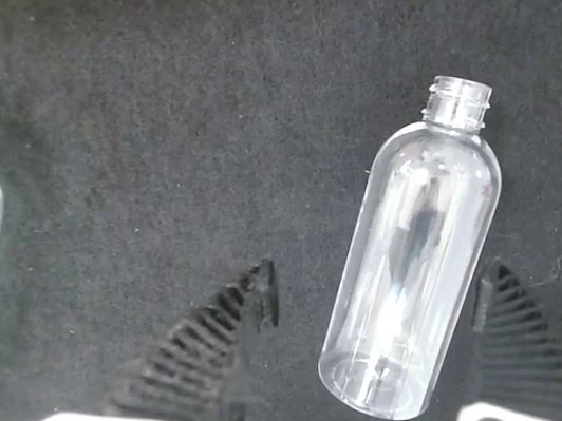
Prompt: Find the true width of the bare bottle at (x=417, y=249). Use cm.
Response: About 4.0 centimetres.

